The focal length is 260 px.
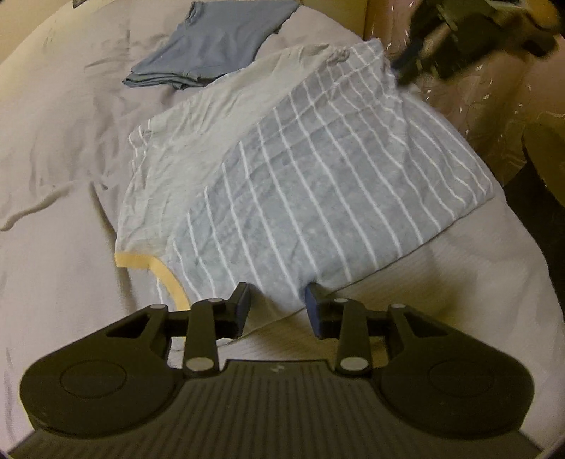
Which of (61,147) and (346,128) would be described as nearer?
(346,128)

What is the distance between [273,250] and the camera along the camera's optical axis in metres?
0.168

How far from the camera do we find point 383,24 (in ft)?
2.330

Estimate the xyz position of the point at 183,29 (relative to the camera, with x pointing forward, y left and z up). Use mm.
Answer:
(329, 163, 341)

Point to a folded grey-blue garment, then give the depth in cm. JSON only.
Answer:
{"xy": [211, 46], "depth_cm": 29.8}

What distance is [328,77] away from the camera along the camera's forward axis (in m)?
0.231

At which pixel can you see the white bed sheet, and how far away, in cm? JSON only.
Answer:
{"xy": [63, 226], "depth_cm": 24.3}

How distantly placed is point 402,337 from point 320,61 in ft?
0.906

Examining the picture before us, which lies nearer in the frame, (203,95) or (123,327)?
(123,327)

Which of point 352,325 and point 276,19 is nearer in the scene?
point 352,325

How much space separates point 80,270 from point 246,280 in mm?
194

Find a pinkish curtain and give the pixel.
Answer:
[494, 92]

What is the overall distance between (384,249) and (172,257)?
156mm

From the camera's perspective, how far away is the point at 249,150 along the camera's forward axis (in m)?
0.208

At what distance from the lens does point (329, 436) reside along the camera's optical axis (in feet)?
0.124

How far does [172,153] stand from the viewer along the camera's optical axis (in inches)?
9.30

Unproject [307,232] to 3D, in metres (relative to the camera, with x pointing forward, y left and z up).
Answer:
(0.168, -0.019, -0.003)

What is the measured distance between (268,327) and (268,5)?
49.6 centimetres

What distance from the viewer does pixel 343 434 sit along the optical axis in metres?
0.038

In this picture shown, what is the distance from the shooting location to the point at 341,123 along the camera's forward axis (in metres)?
0.202
